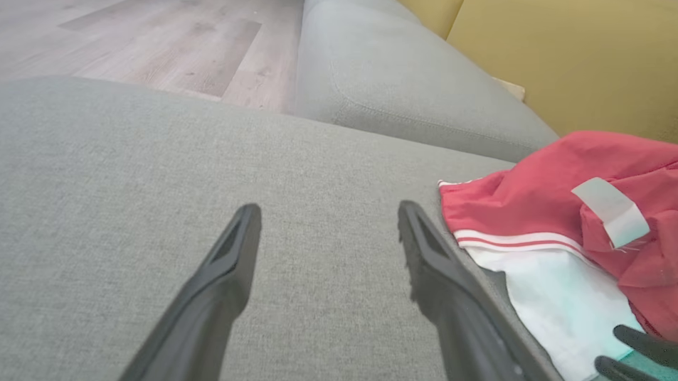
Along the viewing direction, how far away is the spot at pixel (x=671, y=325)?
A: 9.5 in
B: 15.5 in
A: 9.5 in
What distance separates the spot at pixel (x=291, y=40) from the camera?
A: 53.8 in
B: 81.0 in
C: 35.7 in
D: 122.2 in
B: 81.0 in
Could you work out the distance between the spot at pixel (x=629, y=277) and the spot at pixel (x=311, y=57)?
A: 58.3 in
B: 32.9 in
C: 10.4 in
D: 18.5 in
B: 32.9 in
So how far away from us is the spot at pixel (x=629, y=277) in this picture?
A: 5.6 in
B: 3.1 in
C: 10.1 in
C: 10.1 in
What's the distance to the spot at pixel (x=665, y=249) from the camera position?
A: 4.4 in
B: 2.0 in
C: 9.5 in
C: 9.5 in
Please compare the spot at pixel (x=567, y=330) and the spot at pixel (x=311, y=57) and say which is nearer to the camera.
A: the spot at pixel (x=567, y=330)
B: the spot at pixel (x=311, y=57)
A: the spot at pixel (x=567, y=330)
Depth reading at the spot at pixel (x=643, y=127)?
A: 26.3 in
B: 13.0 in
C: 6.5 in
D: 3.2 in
A: 26.3 in
